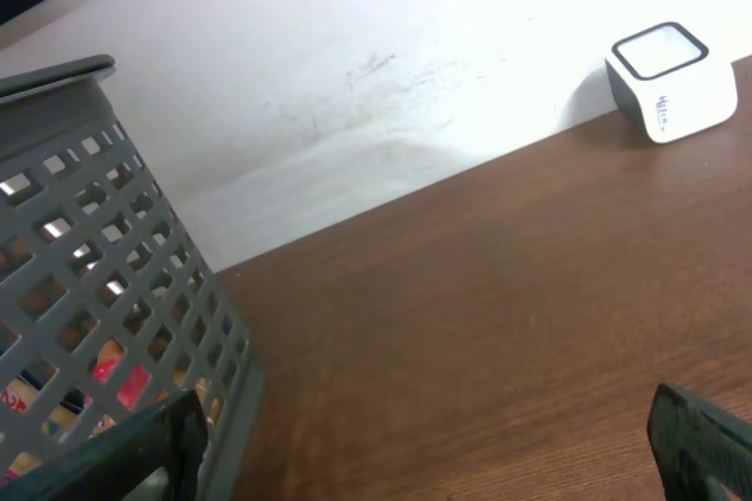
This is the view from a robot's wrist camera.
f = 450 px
(1) how far away is the grey basket at (99, 277) from the camera in this shot
Solution: In this image, the depth of the grey basket at (99, 277) is roughly 28.5 cm.
(2) With respect to the gripper, is the grey basket at (99, 277) located on the left or on the right?
Solution: With respect to the fingers, the grey basket at (99, 277) is located on the left.
